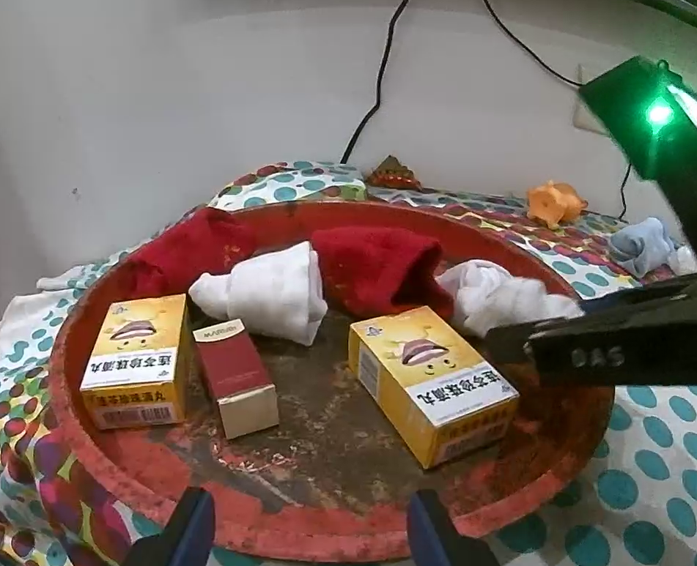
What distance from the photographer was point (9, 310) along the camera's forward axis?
546 mm

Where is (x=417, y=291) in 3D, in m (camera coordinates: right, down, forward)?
(0.041, 0.005, 0.267)

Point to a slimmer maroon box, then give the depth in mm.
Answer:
(237, 380), 204 mm

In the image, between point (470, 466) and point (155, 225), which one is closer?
point (470, 466)

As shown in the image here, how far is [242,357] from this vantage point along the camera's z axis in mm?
219

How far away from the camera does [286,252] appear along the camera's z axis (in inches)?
10.76

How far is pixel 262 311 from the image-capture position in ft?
0.832

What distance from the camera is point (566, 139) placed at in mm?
519

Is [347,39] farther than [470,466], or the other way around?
[347,39]

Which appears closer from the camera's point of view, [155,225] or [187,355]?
[187,355]

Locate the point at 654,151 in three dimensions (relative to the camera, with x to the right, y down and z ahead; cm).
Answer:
(9.4, -4.6, 11.2)

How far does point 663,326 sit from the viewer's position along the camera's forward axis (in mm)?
106

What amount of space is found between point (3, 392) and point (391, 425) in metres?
0.405

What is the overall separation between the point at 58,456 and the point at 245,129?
1.617 ft

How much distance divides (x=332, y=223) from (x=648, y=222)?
1.120ft

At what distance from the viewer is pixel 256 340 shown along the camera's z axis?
27.9 cm

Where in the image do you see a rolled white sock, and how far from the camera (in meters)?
(262, 299), 0.253 meters

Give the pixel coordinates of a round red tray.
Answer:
(317, 530)

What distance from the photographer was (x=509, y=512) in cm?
13.4

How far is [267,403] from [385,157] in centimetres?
44.0
